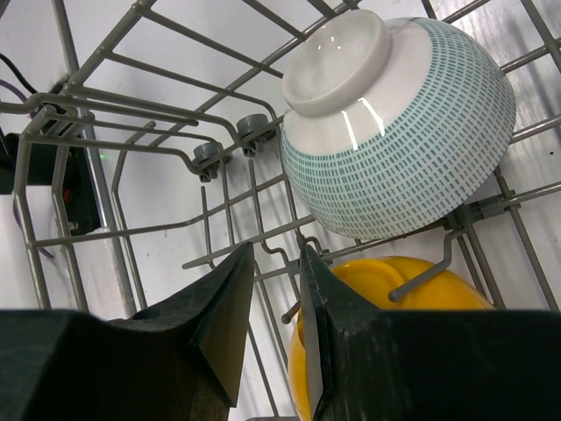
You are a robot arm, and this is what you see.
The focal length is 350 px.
Q1. What's the camera's distance to the pale teal bowl seen at (403, 149)?
A1. The pale teal bowl seen at (403, 149) sits about 4.9 in away.

Q2. What is the true 3D distance from the point at (522, 174) to the pale teal bowl seen at (403, 149)?
A2. About 4.7 in apart.

Q3. Camera-to-point at (374, 392) range?
A3. Its depth is about 1.4 in.

Q4. How far away from the viewer does the point at (470, 92) sit?
A4. Somewhere near 4.9 in.

